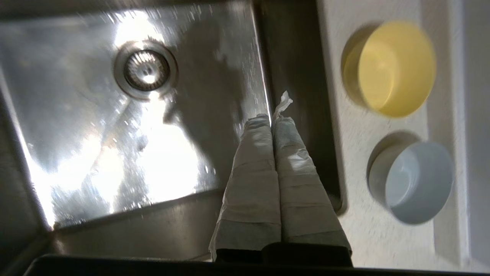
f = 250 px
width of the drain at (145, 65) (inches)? 4.5 in wide.
